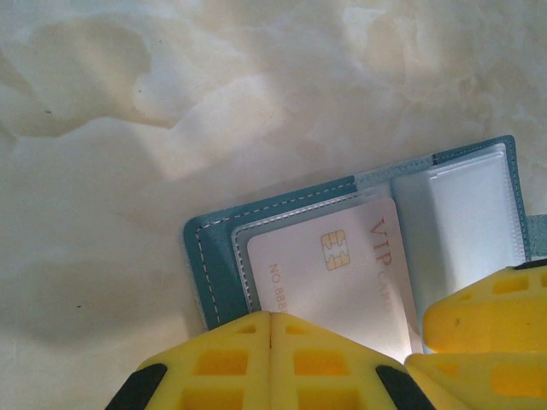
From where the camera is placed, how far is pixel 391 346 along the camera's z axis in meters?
0.114

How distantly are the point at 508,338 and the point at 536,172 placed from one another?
0.393ft

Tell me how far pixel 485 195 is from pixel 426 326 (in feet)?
0.202

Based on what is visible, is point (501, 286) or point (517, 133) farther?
point (517, 133)

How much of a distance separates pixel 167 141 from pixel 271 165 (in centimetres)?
3.1

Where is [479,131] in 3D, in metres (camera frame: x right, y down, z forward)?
(0.097, -0.035, 0.154)

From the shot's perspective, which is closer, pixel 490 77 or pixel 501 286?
pixel 501 286

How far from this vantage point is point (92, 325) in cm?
8.0

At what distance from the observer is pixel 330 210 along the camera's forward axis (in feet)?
0.349

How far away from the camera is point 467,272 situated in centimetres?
13.2

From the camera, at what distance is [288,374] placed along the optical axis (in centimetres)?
6.1

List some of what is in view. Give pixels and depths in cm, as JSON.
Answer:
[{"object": "open teal-blue stitched card holder", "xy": [209, 266], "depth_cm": 9.2}]

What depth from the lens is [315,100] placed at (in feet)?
0.364

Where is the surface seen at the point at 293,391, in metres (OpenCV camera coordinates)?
(0.004, 0.031, 0.056)

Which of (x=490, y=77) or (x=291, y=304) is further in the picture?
(x=490, y=77)

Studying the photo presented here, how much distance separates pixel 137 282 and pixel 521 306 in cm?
10.8

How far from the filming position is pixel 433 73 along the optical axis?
0.139m

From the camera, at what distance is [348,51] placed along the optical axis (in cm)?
11.7
